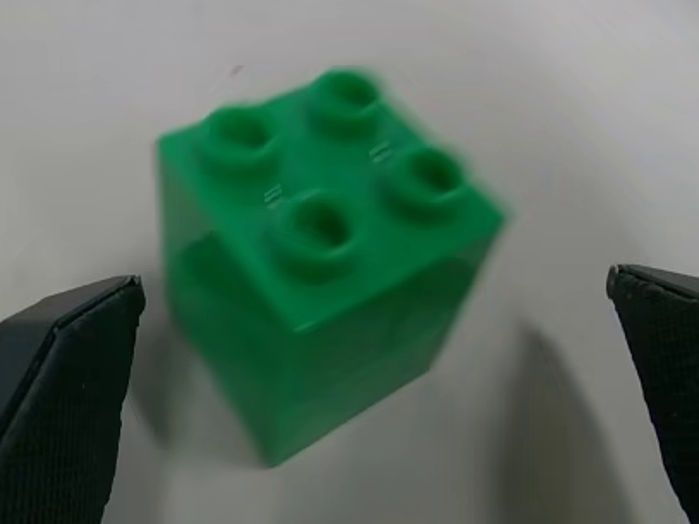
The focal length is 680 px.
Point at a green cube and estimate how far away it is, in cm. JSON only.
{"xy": [328, 236], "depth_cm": 8.2}
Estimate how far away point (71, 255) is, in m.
0.118
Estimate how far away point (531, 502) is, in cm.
10.1
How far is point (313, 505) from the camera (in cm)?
9.8
